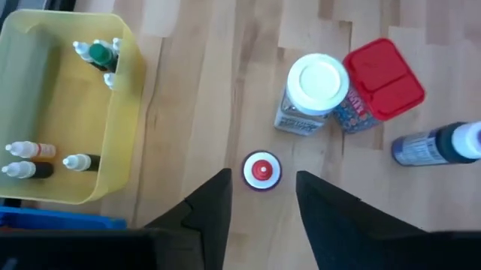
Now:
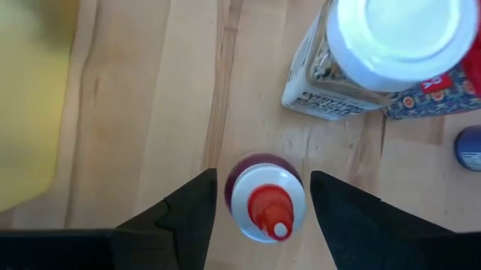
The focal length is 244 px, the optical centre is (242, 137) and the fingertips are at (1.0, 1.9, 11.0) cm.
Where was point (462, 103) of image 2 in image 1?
[373, 121]
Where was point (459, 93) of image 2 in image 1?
[370, 115]
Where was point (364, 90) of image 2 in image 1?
[308, 115]
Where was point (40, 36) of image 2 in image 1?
[130, 92]
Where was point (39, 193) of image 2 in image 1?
[119, 188]
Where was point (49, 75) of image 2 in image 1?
[131, 114]
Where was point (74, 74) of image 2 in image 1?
[142, 112]
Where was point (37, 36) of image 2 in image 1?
[129, 92]
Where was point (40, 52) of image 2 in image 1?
[129, 101]
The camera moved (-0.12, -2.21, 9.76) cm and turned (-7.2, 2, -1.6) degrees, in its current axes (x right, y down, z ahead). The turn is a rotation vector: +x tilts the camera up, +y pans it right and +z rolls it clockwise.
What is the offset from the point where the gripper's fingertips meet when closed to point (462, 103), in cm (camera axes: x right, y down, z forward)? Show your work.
In image 1: (373, 121)
Lens distortion: small
Corrected for the turn = (373, 121) rotated by (7.2, -2, 1.6) degrees = (365, 94)
Parallax in x = 365 - 462 = -97 px
Pixels from centre = 365 - 242 = 123 px
Depth = (focal length · move right - pixels from centre · move ahead) / parallax = (244 · (-0.12) - 123 · 9.76) / (-97) = (-29.28 - 1200.48) / (-97) = -1229.76 / (-97) = 12.7 cm
Right of the camera ≈ 11.6 cm
Down from the camera ≈ -1.8 cm
From the fingertips = (right, down, depth) - fingertips = (11.6, -1.8, 12.7) - (1.0, 1.9, 11.0) = (10.6, -3.7, 1.7) cm
If I closed now, would that point be between the fingertips? no
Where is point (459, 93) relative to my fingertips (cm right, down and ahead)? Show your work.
In image 1: (370, 115)
Lens distortion: small
Corrected for the turn = (370, 115) rotated by (7.2, -2, 1.6) degrees = (363, 88)
Parallax in x = 363 - 459 = -96 px
Pixels from centre = 363 - 242 = 121 px
Depth = (focal length · move right - pixels from centre · move ahead) / parallax = (244 · (-0.12) - 121 · 9.76) / (-96) = (-29.28 - 1180.96) / (-96) = -1210.24 / (-96) = 12.6 cm
Right of the camera ≈ 11.4 cm
Down from the camera ≈ -2.3 cm
From the fingertips = (right, down, depth) - fingertips = (11.4, -2.3, 12.6) - (1.0, 1.9, 11.0) = (10.4, -4.2, 1.6) cm
If I closed now, would that point be between the fingertips? no
